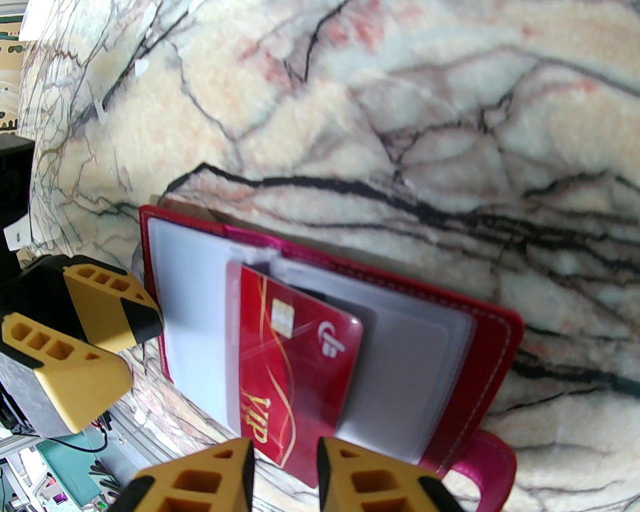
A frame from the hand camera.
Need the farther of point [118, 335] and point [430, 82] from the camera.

Point [118, 335]

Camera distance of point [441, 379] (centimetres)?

7.8 cm

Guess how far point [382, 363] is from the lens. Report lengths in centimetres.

8.8 cm

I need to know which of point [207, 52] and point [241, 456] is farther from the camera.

Point [207, 52]

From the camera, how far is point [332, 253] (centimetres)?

10.0 cm

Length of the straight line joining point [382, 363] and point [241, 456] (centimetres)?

4.6 cm

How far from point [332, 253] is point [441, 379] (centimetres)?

4.8 cm

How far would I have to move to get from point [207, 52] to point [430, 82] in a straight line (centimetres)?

8.7 cm

